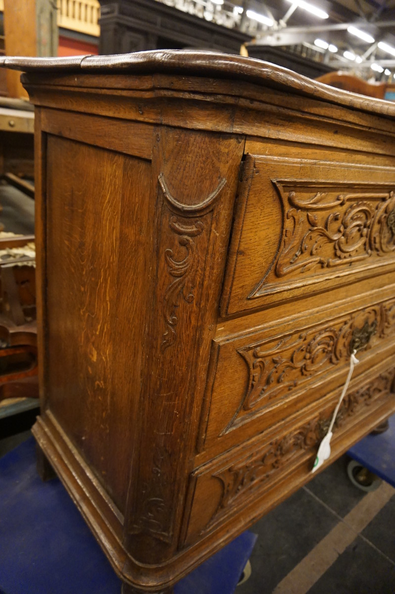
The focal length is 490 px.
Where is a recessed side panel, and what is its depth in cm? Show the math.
Pixel: (97, 301)
Edge pixels: (94, 146), (121, 509)
Span in the image = sqrt((121 - 94)**2 + (509 - 146)**2) = 364 px
Actual span ~ 57.8 cm
Depth = focal length * actual span / span in the image = 490 * 57.8 / 364 = 77.8 cm
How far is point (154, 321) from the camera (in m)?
0.623
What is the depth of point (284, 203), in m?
0.624
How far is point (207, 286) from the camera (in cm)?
60.0
